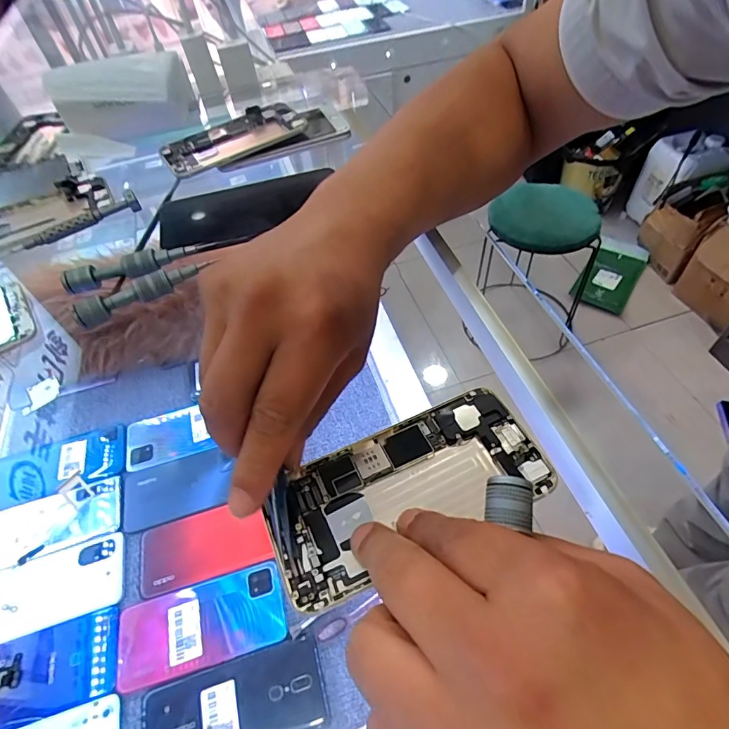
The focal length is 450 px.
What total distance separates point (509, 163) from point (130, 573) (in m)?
0.534

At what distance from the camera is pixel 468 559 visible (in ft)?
0.489

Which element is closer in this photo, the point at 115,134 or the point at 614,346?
the point at 115,134

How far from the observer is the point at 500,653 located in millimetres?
115

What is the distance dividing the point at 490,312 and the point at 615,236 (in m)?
1.740

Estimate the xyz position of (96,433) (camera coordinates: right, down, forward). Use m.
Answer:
(-0.352, 0.090, 0.586)

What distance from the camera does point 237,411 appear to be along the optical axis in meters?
0.195

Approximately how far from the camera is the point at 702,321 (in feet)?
4.473

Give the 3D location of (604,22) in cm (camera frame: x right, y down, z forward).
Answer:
(14.5, -20.6, 26.9)

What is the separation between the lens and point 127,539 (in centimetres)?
49.2

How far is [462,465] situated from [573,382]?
4.159ft

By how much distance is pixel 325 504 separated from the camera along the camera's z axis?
221 millimetres

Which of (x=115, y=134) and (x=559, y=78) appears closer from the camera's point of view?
(x=559, y=78)

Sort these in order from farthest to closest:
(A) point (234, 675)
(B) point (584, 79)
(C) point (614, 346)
1. (C) point (614, 346)
2. (A) point (234, 675)
3. (B) point (584, 79)

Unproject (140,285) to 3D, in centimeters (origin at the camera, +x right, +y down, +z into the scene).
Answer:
(-15.5, -5.5, 30.9)

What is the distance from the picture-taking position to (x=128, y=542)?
0.491 meters

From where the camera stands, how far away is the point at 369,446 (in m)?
0.235

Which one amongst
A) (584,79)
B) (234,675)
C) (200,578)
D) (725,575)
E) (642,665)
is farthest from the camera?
(725,575)

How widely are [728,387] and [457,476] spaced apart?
1380 millimetres

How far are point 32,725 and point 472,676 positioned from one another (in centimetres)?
48.7

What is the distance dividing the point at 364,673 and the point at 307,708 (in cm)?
32.5

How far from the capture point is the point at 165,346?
59.7 cm

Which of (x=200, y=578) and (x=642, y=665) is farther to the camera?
(x=200, y=578)
